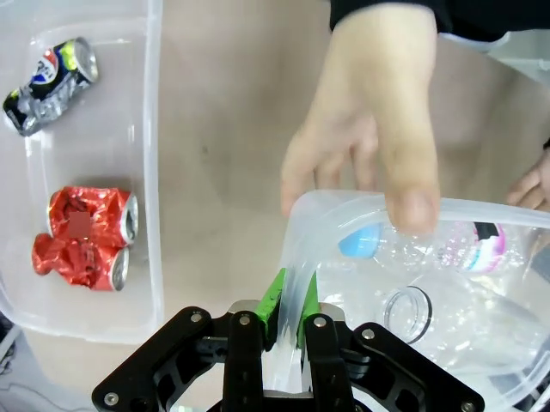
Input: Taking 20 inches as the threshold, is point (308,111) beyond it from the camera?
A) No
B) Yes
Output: A
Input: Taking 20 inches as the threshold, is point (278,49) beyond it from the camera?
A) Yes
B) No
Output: B
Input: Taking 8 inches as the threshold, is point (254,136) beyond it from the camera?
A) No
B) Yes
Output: B
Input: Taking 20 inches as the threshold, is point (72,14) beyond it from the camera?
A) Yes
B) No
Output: B
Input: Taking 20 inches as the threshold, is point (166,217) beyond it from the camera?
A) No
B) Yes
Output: A
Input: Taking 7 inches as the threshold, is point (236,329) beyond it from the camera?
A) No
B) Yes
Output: A
